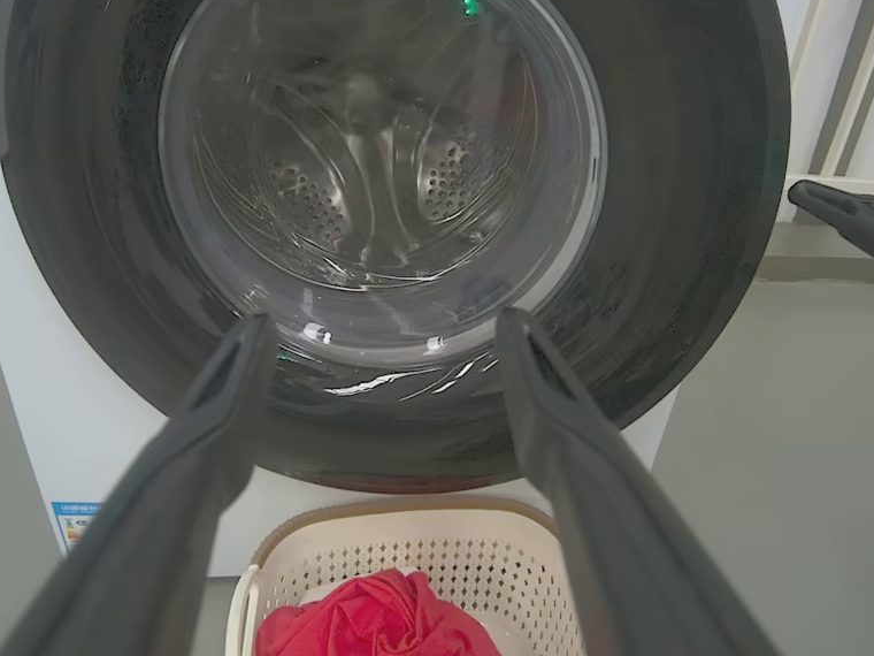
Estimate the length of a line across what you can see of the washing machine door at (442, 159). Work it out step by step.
Actual size ≈ 49.1 cm
Edges: (0, 159), (784, 159)
Size in pixels = 784 - 0 = 784 px
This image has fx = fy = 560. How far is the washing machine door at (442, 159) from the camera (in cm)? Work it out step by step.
Distance from the camera = focal length · actual size / size in pixels = 560 · 49.1 / 784 = 35.1 cm
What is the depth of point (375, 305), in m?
0.490
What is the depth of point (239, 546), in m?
0.572
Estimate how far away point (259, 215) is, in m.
0.456
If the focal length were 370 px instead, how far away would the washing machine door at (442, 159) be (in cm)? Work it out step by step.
Distance from the camera = focal length · actual size / size in pixels = 370 · 49.1 / 784 = 23.2 cm
